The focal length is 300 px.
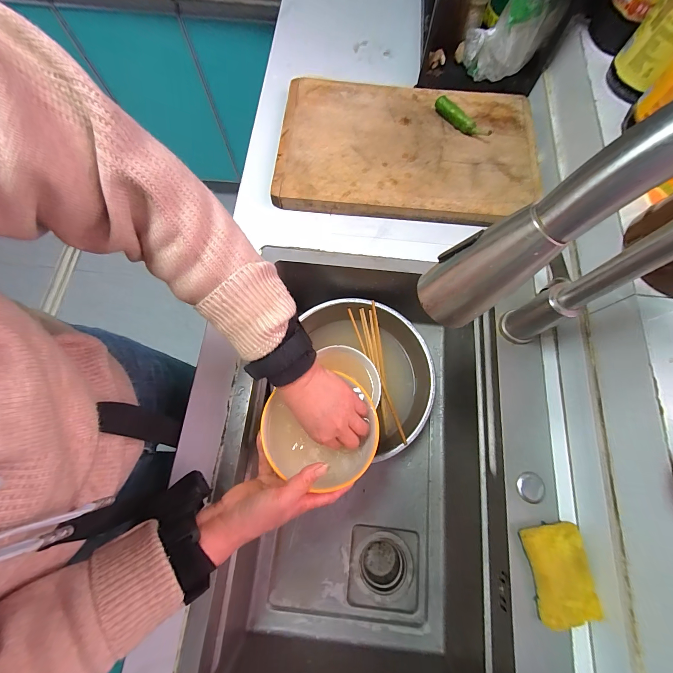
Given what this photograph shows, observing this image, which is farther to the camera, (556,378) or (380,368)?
(380,368)

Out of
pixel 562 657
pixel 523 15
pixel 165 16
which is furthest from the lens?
pixel 165 16

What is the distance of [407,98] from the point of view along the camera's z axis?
22.42 inches

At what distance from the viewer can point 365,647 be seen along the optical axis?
1.623 feet

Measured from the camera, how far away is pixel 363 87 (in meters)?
0.571

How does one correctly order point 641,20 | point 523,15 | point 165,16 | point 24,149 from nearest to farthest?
1. point 24,149
2. point 641,20
3. point 523,15
4. point 165,16

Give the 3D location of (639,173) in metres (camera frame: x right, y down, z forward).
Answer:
(0.131, -0.070, 0.129)

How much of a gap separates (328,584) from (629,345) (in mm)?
599

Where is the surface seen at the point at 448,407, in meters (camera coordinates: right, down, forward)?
(0.241, 0.151, 0.638)

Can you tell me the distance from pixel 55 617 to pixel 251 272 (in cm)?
30.9

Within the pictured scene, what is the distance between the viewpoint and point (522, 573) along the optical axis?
371mm

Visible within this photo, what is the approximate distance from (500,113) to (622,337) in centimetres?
46.7

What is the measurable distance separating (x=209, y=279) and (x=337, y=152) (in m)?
0.410

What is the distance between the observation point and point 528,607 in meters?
0.358

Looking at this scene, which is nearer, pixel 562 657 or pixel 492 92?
pixel 562 657

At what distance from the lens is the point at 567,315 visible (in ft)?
1.188

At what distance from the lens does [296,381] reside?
0.316 meters

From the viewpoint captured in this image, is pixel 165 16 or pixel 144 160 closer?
pixel 144 160

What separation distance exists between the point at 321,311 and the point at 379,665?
577 millimetres

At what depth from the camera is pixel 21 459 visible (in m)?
0.166

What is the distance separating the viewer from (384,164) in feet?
1.701

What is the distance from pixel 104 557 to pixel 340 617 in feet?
1.446

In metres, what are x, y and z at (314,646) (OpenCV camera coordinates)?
(-0.036, 0.507, 0.487)
